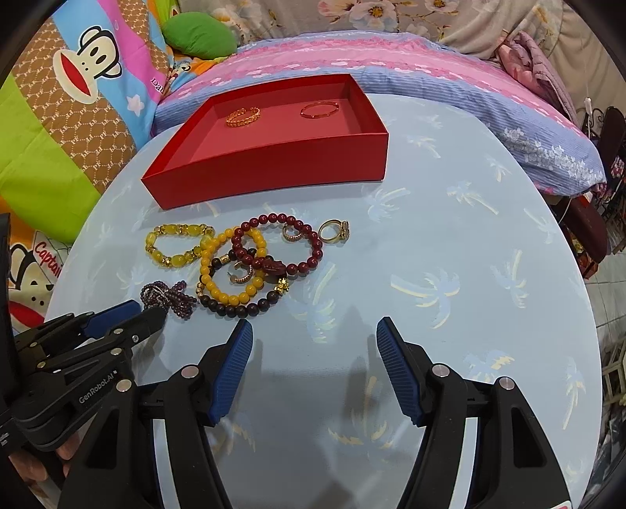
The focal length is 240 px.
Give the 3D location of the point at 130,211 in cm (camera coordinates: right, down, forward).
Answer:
(-24.3, -7.0, 24.9)

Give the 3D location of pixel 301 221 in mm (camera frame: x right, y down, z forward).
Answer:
(-9, -33, 185)

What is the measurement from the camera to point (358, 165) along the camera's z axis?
0.648 feet

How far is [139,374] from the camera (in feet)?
0.46

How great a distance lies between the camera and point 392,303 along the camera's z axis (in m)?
0.15

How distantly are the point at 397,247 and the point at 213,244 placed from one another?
0.14 m

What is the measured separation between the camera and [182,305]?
0.535ft

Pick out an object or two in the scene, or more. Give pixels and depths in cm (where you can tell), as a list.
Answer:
- thin red-gold band [320,110]
- gold band [243,116]
- red box [274,172]: 20.3 cm
- dark brown bracelet [239,307]
- gold ring [333,232]
- dark red bead bracelet [290,243]

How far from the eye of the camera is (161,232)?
0.21 metres

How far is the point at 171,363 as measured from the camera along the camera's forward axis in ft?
0.47

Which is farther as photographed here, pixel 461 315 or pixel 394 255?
pixel 394 255

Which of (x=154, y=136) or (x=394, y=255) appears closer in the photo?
(x=394, y=255)

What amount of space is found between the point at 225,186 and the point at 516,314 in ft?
0.90

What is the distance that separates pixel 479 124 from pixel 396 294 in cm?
35.3

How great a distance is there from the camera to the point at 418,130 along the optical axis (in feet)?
0.86

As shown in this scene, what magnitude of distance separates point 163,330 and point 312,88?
0.39 meters

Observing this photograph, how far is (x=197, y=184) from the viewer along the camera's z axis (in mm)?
207

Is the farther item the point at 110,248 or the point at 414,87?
the point at 414,87
